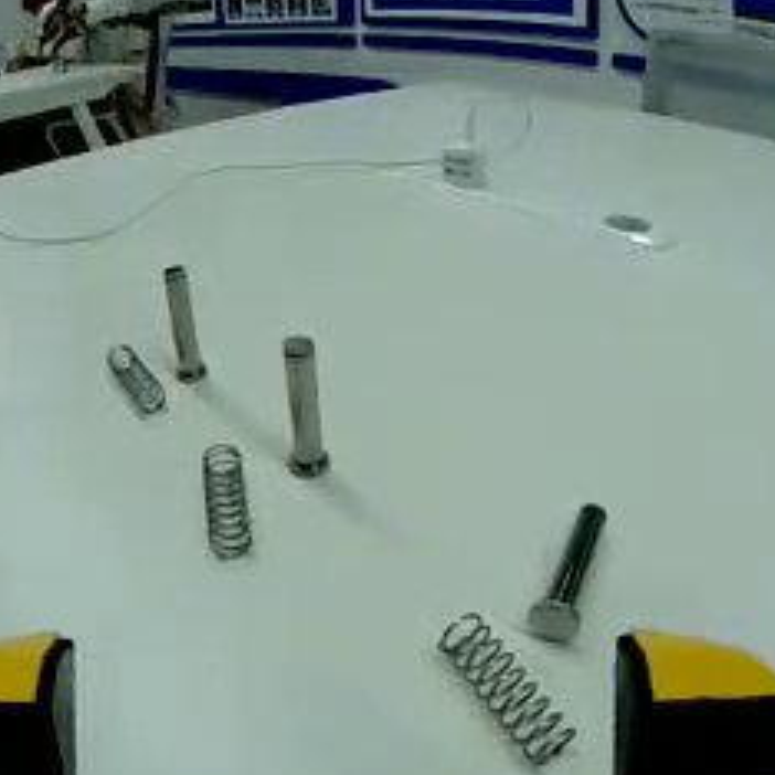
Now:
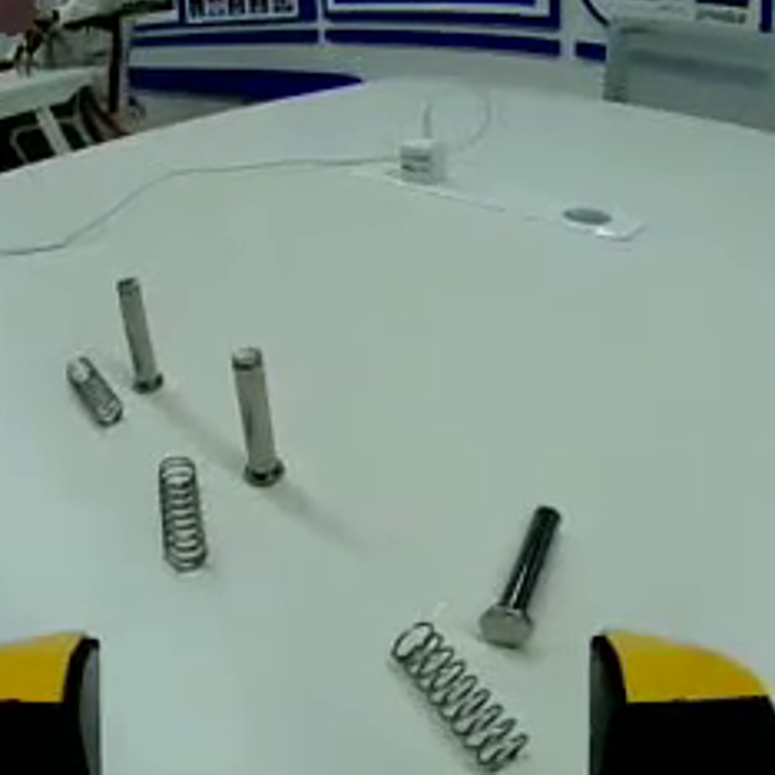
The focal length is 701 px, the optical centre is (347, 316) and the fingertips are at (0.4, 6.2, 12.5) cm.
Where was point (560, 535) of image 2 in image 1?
[604, 533]
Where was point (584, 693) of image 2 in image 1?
[610, 691]
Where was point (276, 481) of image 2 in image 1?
[321, 473]
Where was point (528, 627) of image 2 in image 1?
[575, 622]
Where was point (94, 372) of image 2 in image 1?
[136, 359]
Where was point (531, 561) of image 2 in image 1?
[578, 557]
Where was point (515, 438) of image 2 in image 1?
[558, 438]
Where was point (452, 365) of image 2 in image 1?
[495, 365]
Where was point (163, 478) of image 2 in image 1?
[208, 466]
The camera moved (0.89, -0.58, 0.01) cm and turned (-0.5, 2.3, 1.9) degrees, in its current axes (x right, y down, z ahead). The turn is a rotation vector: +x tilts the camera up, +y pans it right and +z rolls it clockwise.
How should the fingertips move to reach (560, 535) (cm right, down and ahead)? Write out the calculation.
Same point in image 1: (604, 533)
Lens distortion: too large to triangulate
Estimated depth: about 24.0 cm
Right of the camera: about 7.8 cm
Down from the camera: about 8.1 cm
Offset = (right, down, depth) - fingertips = (7.8, 8.1, 24.0) - (0.4, 6.2, 12.5) = (7.4, 1.9, 11.5) cm
Would closing now pinch that exact spot? no
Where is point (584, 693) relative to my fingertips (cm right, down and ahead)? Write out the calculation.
Same point in image 1: (610, 691)
Lens distortion: noticeable, but triangulation still works here
Without the rotation = (610, 691) rotated by (0.5, -2.3, -1.9) degrees = (589, 670)
Parallax in y = 670 - 693 = -23 px
Pixels from centre = 670 - 316 = 354 px
Depth = (focal length * move down - pixels from centre * move ahead) / parallax = (701 * (-0.58) - 354 * 0.01) / (-23) = (-406.58 - 3.54) / (-23) = -410.12 / (-23) = 17.8 cm
Right of the camera: about 7.1 cm
Down from the camera: about 11.2 cm
Offset = (right, down, depth) - fingertips = (7.1, 11.2, 17.8) - (0.4, 6.2, 12.5) = (6.7, 5.0, 5.3) cm
Would closing now pinch that exact spot? no
